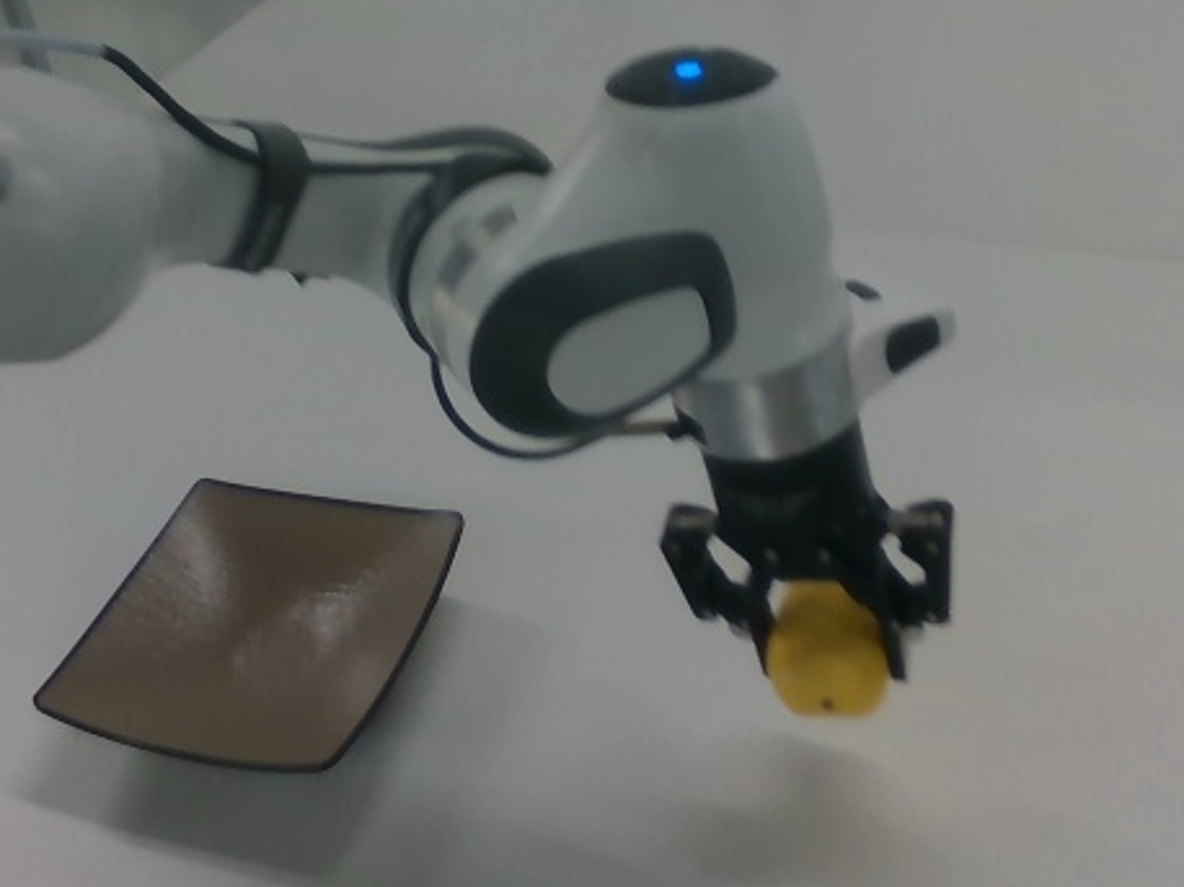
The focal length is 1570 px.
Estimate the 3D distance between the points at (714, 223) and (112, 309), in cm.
23.6
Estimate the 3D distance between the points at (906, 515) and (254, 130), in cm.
35.4
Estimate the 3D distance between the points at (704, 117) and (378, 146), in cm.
16.5
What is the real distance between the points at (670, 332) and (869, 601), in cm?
22.4
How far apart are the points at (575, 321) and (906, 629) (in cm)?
28.5
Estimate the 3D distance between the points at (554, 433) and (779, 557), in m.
0.180
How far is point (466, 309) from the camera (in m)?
0.617
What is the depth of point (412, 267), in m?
0.666
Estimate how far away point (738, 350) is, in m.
0.659
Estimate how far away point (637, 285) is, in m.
0.605
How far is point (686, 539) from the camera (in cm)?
77.9
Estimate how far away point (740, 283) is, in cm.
63.8
